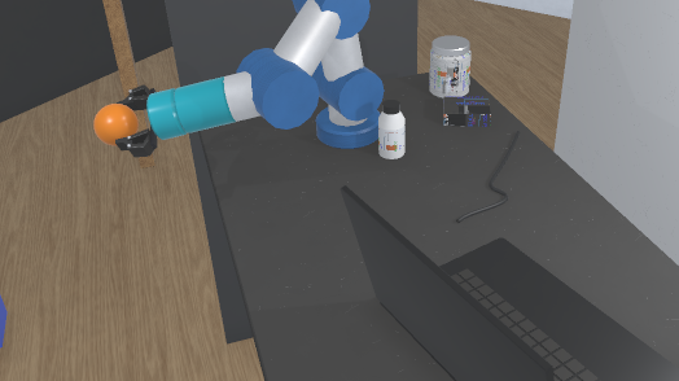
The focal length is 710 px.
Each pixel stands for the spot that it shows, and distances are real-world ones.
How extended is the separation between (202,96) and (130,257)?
159.8 centimetres

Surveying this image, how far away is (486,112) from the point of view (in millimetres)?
1294

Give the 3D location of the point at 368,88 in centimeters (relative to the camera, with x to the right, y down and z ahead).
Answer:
(5.0, -17.5, 121.4)

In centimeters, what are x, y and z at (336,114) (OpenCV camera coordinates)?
(-0.6, -13.5, 125.3)

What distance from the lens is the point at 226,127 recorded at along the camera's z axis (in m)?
1.345

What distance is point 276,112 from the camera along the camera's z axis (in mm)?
1013

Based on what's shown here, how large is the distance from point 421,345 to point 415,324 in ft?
0.132

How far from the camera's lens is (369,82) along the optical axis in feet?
3.966

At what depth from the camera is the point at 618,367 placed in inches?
32.21

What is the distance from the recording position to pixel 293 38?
3.482 feet

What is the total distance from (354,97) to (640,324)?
22.60 inches

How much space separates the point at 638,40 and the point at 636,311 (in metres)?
0.660

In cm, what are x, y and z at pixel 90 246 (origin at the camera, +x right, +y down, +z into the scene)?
(-88.7, 19.8, 254.8)

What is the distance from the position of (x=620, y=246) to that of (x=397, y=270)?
399 mm

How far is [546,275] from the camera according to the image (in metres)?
0.949

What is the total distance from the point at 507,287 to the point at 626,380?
0.187m

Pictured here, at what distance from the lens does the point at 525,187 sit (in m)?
1.139

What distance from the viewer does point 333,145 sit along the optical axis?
1260mm
